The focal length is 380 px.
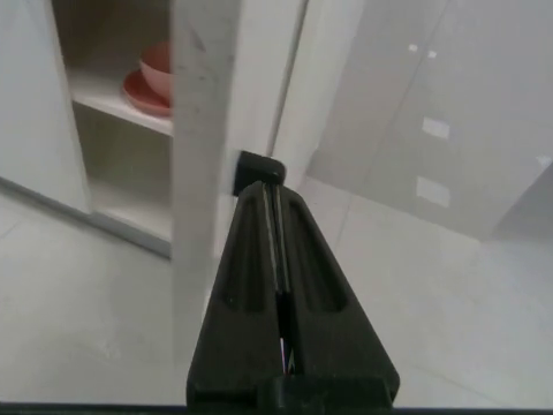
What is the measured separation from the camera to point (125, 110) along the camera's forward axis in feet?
2.199

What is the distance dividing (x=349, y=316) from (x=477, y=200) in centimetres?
126.5

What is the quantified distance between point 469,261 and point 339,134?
1.807 ft

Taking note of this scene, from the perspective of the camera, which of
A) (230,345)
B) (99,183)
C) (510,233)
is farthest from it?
(510,233)

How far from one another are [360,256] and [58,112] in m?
0.854

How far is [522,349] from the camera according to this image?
100.4 cm

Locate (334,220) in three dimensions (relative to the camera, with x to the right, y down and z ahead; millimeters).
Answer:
(180, 43, 1214)

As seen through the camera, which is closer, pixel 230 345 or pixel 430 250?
pixel 230 345

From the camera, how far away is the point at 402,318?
3.267 feet

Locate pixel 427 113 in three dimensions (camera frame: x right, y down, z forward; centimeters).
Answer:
(41.6, -25.9, 108.5)

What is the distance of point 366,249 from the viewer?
45.35 inches

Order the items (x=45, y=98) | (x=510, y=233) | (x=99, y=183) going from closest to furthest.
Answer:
(x=45, y=98), (x=99, y=183), (x=510, y=233)

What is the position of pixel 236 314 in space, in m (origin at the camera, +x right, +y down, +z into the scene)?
(-0.008, 0.022, 0.079)

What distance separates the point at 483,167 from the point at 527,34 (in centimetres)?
36.0

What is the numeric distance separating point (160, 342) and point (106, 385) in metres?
0.132

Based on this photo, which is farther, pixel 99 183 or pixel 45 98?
pixel 99 183

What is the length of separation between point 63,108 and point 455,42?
89.9cm

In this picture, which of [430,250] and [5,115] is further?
[430,250]

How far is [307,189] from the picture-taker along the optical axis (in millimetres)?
1296

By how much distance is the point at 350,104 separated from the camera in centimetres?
113.3

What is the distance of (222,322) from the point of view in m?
0.077

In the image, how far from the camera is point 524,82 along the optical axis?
96.8cm

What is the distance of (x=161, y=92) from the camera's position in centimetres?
66.2
